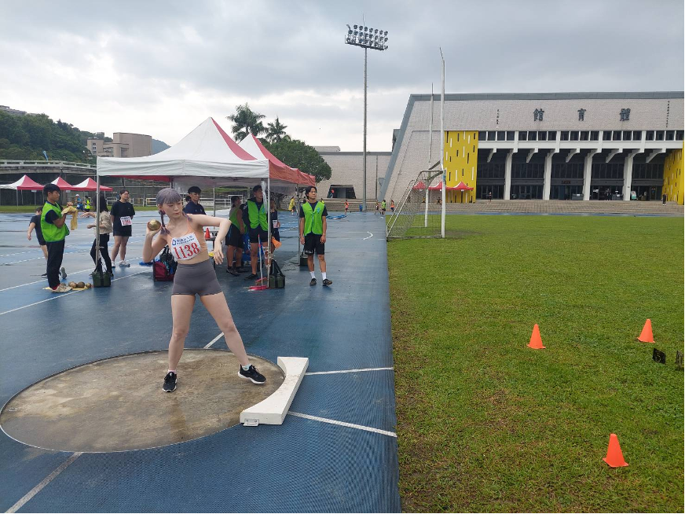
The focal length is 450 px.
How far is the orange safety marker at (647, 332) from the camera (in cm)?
571.1
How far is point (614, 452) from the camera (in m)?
3.180
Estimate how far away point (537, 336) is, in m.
5.629
